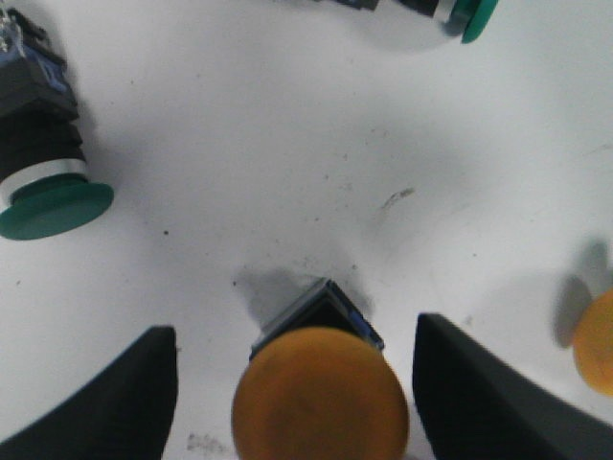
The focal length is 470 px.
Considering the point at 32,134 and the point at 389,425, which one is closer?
the point at 389,425

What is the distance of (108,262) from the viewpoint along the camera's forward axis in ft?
0.610

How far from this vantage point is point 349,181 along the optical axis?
18.5 centimetres

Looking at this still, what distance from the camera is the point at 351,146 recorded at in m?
0.185

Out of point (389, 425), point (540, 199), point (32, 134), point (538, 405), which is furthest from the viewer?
point (540, 199)

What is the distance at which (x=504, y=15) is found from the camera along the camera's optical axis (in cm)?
18.3

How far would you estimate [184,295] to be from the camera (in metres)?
0.185

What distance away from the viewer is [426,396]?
0.107 meters

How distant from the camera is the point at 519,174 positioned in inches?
7.20

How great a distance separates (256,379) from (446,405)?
42mm

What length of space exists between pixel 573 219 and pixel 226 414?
15.4 centimetres

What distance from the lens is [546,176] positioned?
182mm

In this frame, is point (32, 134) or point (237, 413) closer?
point (237, 413)

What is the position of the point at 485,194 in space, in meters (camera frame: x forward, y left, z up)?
(0.183, -0.069, 0.006)

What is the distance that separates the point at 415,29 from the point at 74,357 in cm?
18.5

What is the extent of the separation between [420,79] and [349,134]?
0.035 meters

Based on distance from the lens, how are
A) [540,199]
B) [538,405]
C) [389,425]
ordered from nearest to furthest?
[538,405], [389,425], [540,199]

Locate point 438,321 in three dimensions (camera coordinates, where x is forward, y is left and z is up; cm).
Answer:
(10.7, -3.0, -2.5)

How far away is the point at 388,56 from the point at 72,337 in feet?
0.545

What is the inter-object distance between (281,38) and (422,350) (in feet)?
0.427

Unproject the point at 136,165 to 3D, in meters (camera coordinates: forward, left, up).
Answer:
(0.186, 0.067, 0.017)

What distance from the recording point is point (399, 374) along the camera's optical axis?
185 millimetres
